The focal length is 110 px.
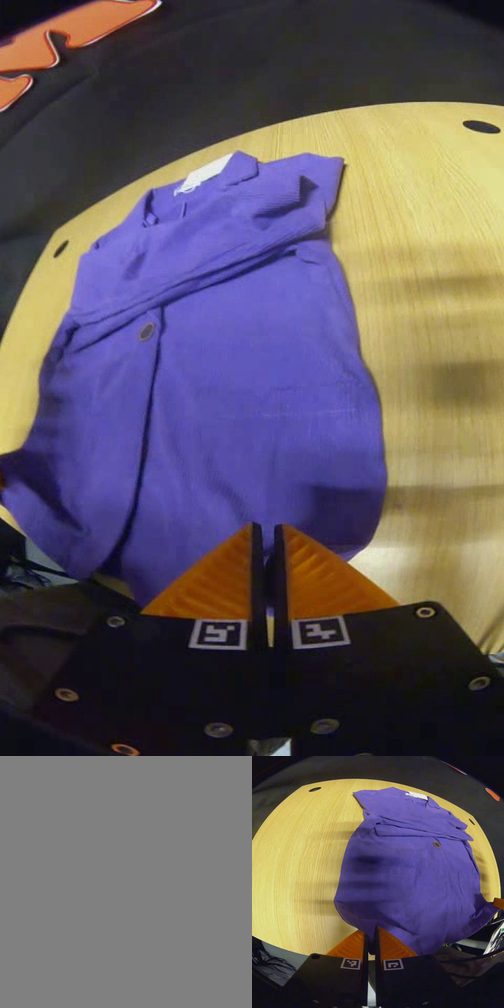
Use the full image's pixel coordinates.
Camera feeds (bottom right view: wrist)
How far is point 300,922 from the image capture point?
7.22 inches

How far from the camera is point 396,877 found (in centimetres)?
22.8

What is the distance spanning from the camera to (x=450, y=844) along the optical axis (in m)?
0.28

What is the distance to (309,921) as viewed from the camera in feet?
0.62

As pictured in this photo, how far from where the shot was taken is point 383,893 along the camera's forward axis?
0.727 ft

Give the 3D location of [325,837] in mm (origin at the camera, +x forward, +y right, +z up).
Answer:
(228, -123, 123)

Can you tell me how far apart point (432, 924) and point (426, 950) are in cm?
7.9

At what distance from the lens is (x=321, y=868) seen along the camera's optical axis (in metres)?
0.21

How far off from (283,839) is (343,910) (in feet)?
0.92

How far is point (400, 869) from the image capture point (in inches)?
9.22

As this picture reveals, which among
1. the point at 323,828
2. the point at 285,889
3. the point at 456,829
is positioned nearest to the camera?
the point at 285,889

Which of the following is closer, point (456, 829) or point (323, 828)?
point (323, 828)

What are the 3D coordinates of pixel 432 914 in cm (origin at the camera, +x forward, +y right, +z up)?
(22.8, 12.7, -8.4)

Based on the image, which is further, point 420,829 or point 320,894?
point 420,829

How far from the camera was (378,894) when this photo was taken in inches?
8.69

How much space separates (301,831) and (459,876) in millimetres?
462

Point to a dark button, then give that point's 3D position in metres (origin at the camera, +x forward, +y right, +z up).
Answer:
(436, 844), at (0.265, 0.163, 0.117)

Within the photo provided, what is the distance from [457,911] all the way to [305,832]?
1.560 ft
